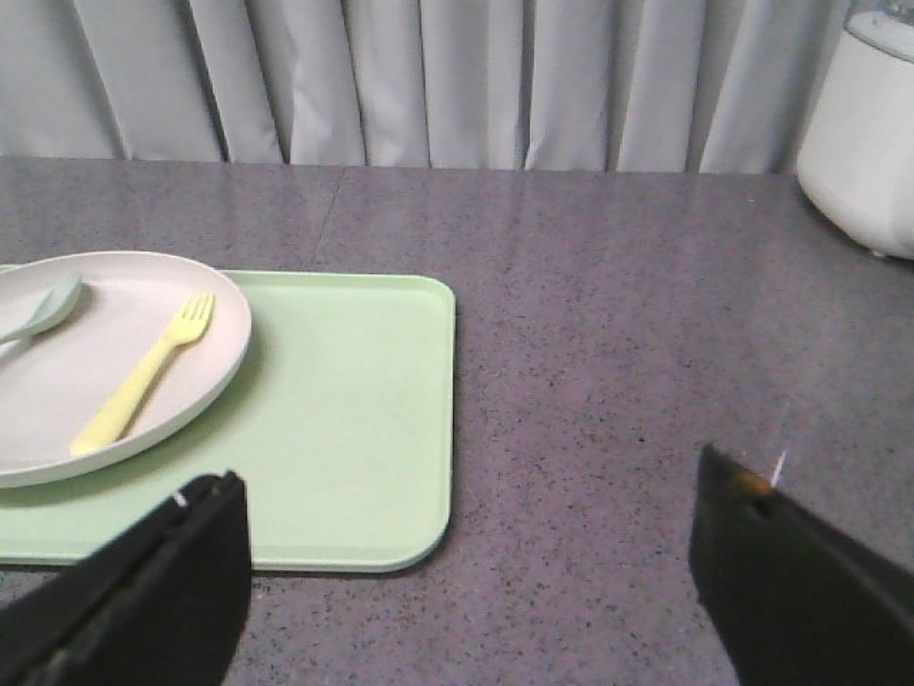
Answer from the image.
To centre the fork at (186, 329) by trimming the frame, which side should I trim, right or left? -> right
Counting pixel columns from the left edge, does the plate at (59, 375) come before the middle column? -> yes
